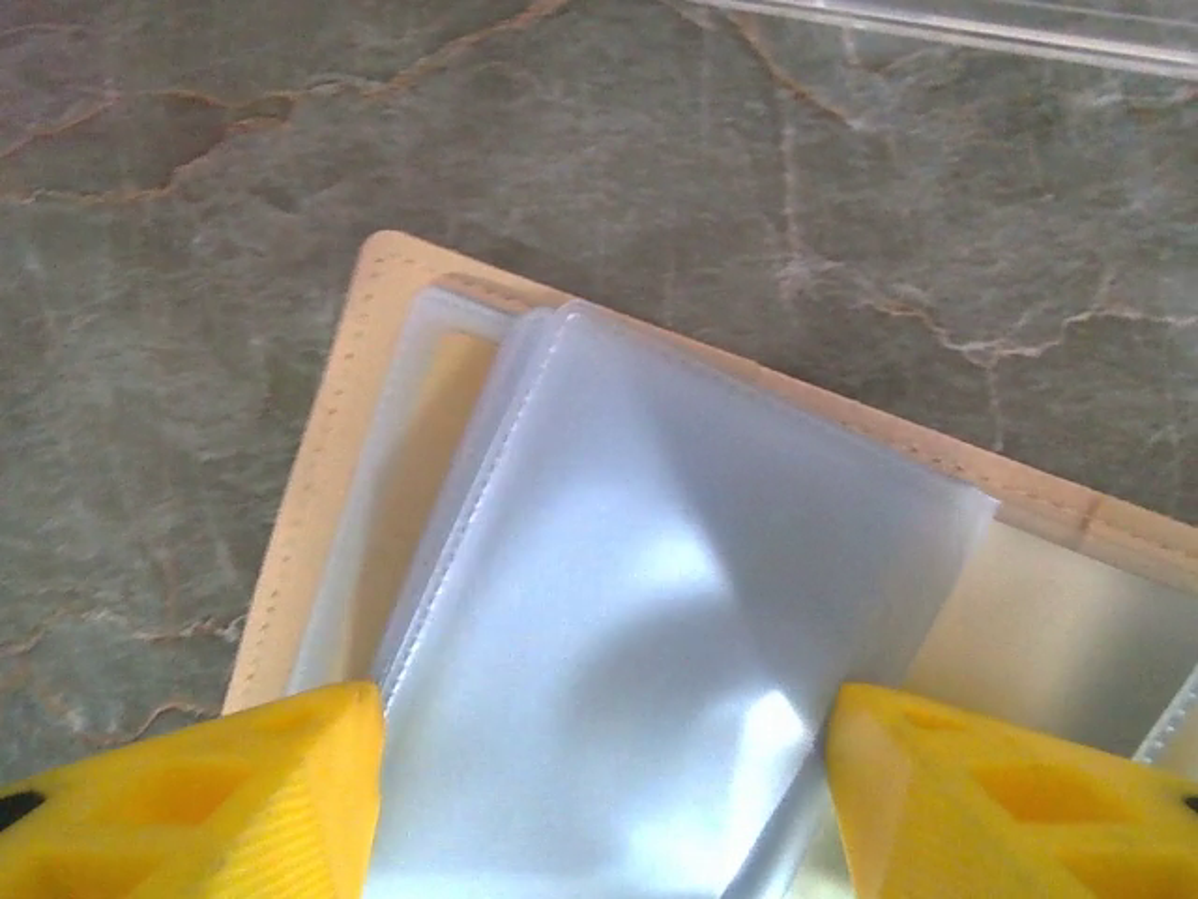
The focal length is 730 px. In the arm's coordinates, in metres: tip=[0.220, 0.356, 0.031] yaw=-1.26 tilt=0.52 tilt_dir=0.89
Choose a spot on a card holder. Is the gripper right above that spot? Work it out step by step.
Card holder: at (309, 508)
Spot straight below the gripper: (617, 708)
Error right in the image ≈ -0.054 m
Error up in the image ≈ 0.024 m
Image right, in the arm's axes = (cos(yaw), sin(yaw)) = (cos(-1.26), sin(-1.26)) = (0.306, -0.952)
Image up, in the arm's axes = (-sin(yaw), cos(yaw)) = (0.952, 0.306)
Move = error right × image right + error up × image up = -0.054 × (0.306, -0.952) + 0.024 × (0.952, 0.306) = (0.006, 0.059) m
Goal = tip + move = (0.220, 0.356) + (0.006, 0.059) = (0.226, 0.415) m
Distance to move = √(0.006² + 0.059²) = 0.059 m
Lined up (within 0.02 m)? 0.059 ≥ 0.02, so no
